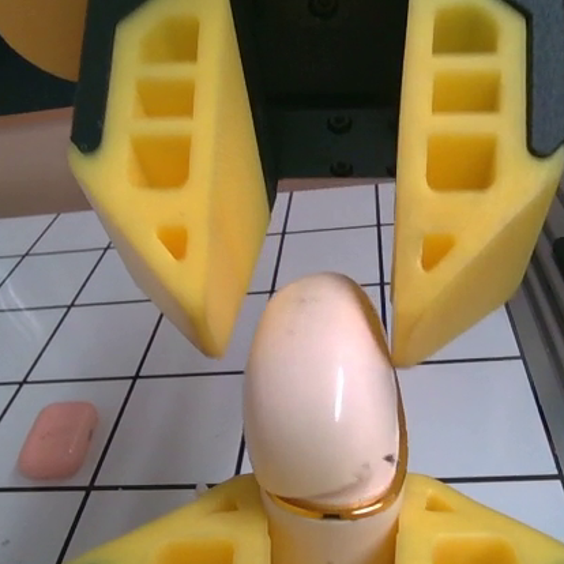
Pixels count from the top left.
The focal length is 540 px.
For the pink case, the width is 0.046 metres.
